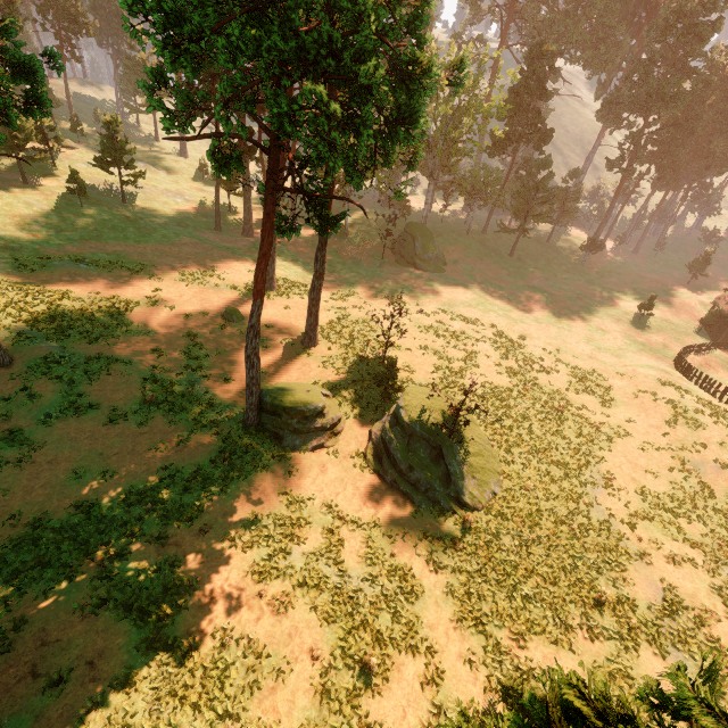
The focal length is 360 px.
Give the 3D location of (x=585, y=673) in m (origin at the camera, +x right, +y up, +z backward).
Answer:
(8.23, -11.53, -13.54)

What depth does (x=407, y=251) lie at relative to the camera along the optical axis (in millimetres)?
49750

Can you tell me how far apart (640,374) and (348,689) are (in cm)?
3328

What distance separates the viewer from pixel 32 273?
27812mm

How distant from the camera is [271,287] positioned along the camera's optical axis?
34906 millimetres

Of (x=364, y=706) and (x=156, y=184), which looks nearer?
(x=364, y=706)

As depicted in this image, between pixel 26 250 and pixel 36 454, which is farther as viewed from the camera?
pixel 26 250

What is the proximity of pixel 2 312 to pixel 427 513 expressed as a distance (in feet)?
93.2

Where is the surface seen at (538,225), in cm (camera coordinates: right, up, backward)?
(3358, 2658, -7000)

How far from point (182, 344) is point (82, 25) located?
64802mm

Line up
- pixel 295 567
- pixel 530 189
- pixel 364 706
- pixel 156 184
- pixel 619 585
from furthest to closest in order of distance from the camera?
pixel 530 189 > pixel 156 184 > pixel 619 585 > pixel 295 567 > pixel 364 706

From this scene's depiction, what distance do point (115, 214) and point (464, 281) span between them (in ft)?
135

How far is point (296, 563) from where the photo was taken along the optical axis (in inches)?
582

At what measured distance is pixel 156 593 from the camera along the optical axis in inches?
514

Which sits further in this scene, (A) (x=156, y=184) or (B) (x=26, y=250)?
(A) (x=156, y=184)

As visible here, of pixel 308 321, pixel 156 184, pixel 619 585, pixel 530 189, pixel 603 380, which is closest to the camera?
pixel 619 585

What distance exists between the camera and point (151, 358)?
23484 millimetres

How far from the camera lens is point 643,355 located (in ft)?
121

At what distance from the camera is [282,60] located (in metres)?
11.8

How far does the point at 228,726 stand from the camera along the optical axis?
406 inches

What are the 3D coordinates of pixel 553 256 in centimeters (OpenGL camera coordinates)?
(3101, 1760, -5959)

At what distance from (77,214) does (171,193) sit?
1593cm

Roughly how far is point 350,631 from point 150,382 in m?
16.9
